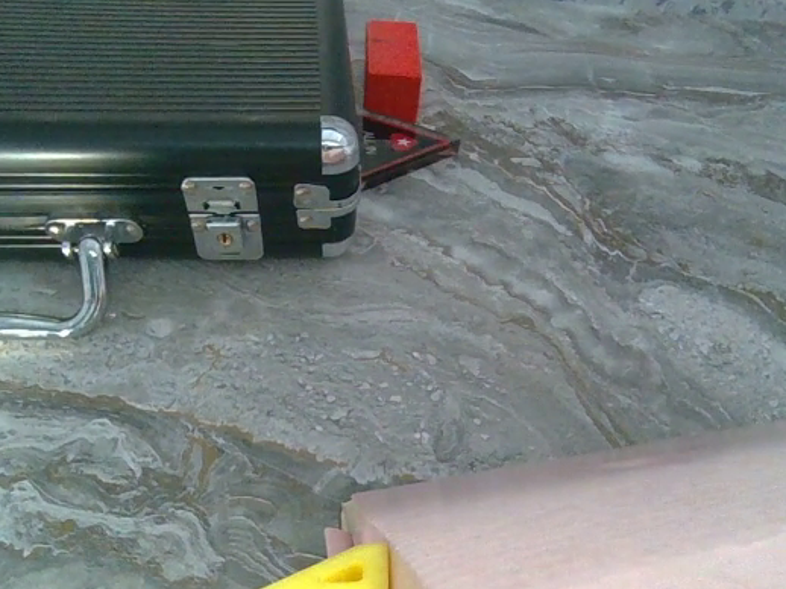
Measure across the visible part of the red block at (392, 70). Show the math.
Real size ≈ 2.9 cm
Opposite edges: (366, 70), (421, 72)
Size in pixels = √((421 - 366)² + (72 - 70)²) = 55 px
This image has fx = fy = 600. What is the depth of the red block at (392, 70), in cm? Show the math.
Distance = focal length × real size / size in pixels = 600 × 2.9 / 55 = 31.6 cm
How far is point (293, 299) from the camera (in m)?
0.25
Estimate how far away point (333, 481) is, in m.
0.21
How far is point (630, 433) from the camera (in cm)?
22.6
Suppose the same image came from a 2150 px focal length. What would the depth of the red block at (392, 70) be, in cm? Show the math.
Distance = focal length × real size / size in pixels = 2150 × 2.9 / 55 = 113.4 cm
